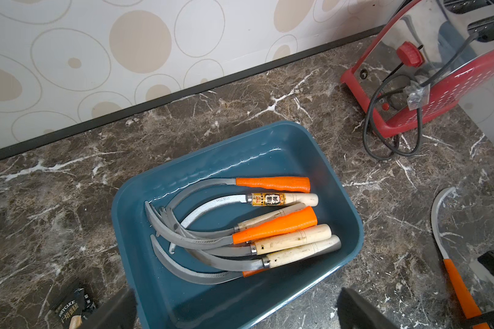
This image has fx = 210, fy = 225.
The TCP, moving up or down in the tool frame to center on the small dark packet, needs to go 20.0 cm down.
Distance from the fingertips to the dark teal storage box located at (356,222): 30.9 cm.
With respect to the gripper tips, the lateral displacement of the small dark packet is 23.4 cm left.
